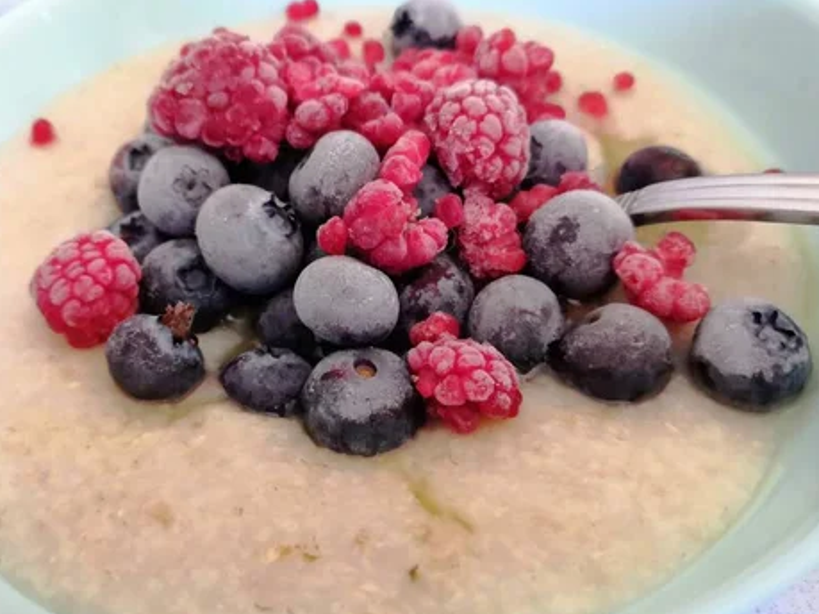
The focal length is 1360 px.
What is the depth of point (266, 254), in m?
0.173
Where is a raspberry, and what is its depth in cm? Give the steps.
Location: (223, 97)
Edges: (163, 79), (288, 116)
Apparent size = √((288 - 163)² + (116 - 79)²) = 130 px
Physical size ≈ 1.8 cm
Depth = focal length × physical size / apparent size = 1360 × 1.8 / 130 = 18.8 cm
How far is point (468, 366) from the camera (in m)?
0.161
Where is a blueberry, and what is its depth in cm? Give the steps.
Location: (361, 402)
Edges: (302, 400), (421, 406)
Apparent size = √((421 - 302)² + (406 - 400)²) = 119 px
Physical size ≈ 1.4 cm
Depth = focal length × physical size / apparent size = 1360 × 1.4 / 119 = 16.0 cm
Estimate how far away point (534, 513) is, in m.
0.158
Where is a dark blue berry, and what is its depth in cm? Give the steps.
Location: (616, 354)
Edges: (550, 356), (671, 352)
Apparent size = √((671 - 550)² + (356 - 352)²) = 121 px
Physical size ≈ 1.5 cm
Depth = focal length × physical size / apparent size = 1360 × 1.5 / 121 = 16.9 cm
